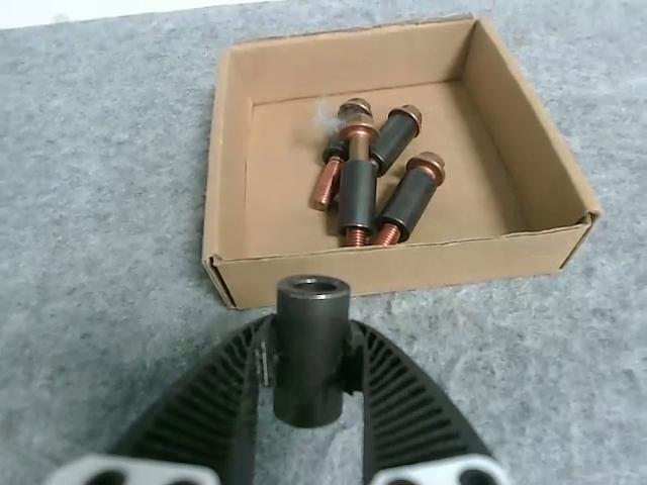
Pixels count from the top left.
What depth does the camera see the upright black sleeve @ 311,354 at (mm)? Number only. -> 119
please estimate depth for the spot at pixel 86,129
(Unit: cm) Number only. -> 29.5
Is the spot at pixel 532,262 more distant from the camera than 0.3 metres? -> No
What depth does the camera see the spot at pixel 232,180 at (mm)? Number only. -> 224
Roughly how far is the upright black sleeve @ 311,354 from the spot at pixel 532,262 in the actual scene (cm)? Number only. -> 12.4
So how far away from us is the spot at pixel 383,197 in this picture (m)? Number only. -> 0.242
